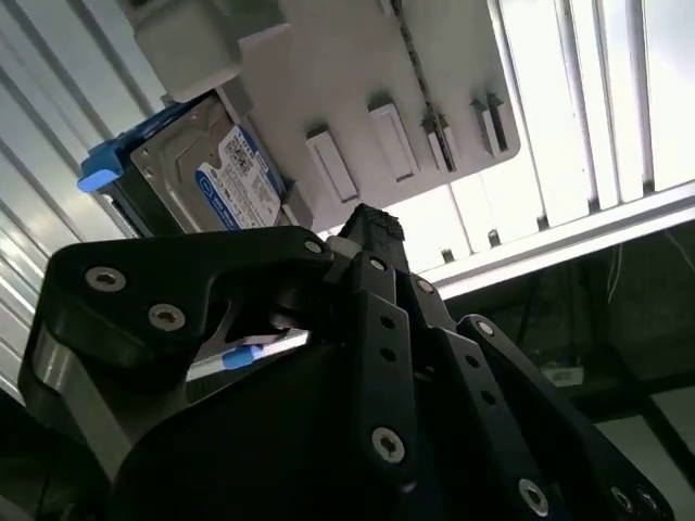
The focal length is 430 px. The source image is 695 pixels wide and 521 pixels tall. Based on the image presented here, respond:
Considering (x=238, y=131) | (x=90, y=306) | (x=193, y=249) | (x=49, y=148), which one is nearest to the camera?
(x=90, y=306)

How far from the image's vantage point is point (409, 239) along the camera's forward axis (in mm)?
358

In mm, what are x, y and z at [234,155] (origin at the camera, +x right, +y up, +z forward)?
(-65, 60, 251)

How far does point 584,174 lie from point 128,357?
1.134 feet

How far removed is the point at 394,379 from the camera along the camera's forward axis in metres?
0.08

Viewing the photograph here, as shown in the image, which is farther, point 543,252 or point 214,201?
point 543,252

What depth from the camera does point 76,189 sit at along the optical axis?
34.1 centimetres

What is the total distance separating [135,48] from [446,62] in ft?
0.68

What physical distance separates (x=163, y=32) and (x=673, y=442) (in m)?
1.85

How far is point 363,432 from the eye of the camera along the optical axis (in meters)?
0.06

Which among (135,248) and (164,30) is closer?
(135,248)

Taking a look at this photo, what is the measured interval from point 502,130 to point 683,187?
167 mm

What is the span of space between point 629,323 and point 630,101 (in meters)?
1.44

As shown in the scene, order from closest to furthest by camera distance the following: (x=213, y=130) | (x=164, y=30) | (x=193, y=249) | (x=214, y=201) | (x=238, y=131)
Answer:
(x=193, y=249) → (x=164, y=30) → (x=214, y=201) → (x=213, y=130) → (x=238, y=131)

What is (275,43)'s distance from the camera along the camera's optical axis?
0.899ft

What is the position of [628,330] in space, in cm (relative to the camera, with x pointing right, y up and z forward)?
(97.8, -24.9, 147.5)

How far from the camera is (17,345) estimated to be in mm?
434

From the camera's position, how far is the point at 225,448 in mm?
61

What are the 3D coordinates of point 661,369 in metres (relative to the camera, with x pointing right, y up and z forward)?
(1.158, -0.407, 1.559)

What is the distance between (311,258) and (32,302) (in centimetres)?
41.6

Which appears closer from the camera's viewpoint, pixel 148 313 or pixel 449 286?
pixel 148 313

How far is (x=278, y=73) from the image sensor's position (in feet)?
0.93

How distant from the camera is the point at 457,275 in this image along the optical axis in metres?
0.38
